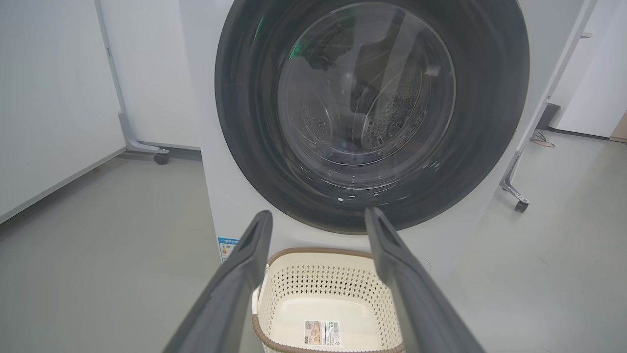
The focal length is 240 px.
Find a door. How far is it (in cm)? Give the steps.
Location: (490, 98)
Endpoints: (219, 116), (519, 116)
Span in the image = 519 - 219 = 300 px
Physical span ≈ 46.4 cm
Depth = focal length × physical span / span in the image = 240 × 46.4 / 300 = 37.1 cm
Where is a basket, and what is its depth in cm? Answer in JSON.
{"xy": [318, 251], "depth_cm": 51.1}
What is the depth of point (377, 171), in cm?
45.6
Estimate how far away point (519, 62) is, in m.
0.314
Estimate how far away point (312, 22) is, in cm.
32.9
